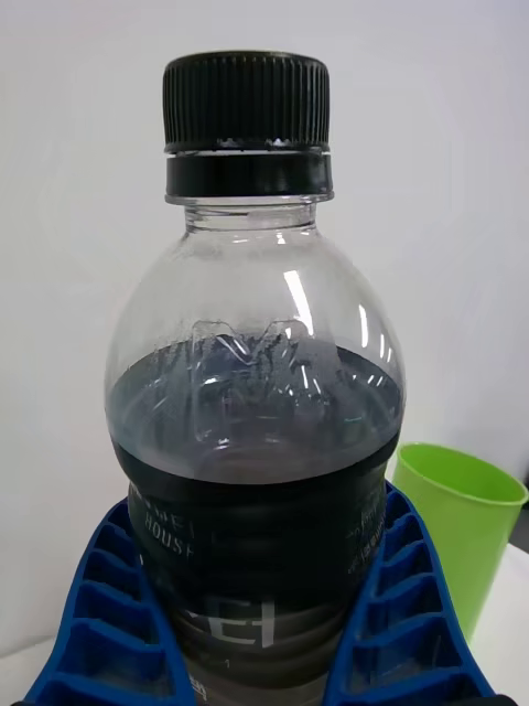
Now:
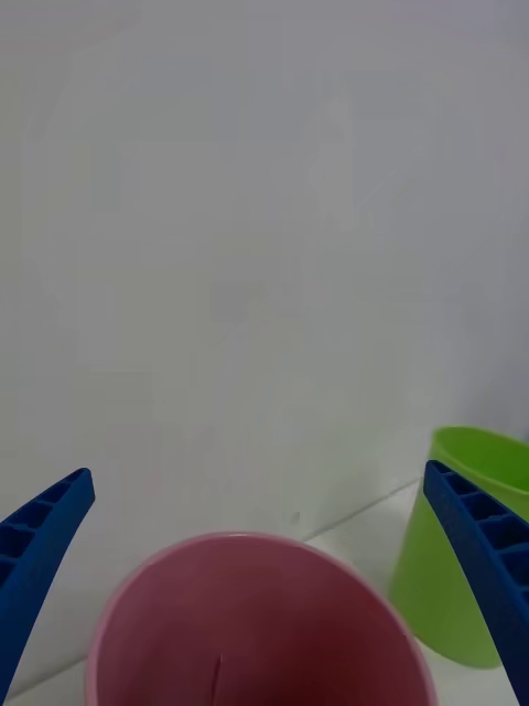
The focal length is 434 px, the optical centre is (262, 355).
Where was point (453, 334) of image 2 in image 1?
[429, 367]
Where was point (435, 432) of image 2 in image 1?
[402, 450]
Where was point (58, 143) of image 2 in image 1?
[100, 219]
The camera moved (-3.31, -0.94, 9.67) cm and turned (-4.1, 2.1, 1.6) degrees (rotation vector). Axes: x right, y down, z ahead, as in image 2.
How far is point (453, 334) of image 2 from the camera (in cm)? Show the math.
Same point in image 1: (429, 367)
Lens distortion: small
Corrected for the turn = (429, 367) rotated by (4.1, -2.1, -1.6) degrees = (411, 332)
Shift in x = 411 - 453 = -42 px
Pixels from centre = 411 - 262 = 149 px
Depth = (focal length × move right - pixels from centre × move ahead) / shift = (434 × (-3.31) - 149 × 9.67) / (-42) = (-1436.54 - 1440.83) / (-42) = -2877.37 / (-42) = 68.5 cm
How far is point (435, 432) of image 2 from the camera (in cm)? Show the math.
Same point in image 1: (402, 450)
Lens distortion: small
Corrected for the turn = (402, 450) rotated by (4.1, -2.1, -1.6) degrees = (385, 413)
Shift in x = 385 - 435 = -50 px
Pixels from centre = 385 - 262 = 123 px
Depth = (focal length × move right - pixels from centre × move ahead) / shift = (434 × (-3.31) - 123 × 9.67) / (-50) = (-1436.54 - 1189.41) / (-50) = -2625.95 / (-50) = 52.5 cm
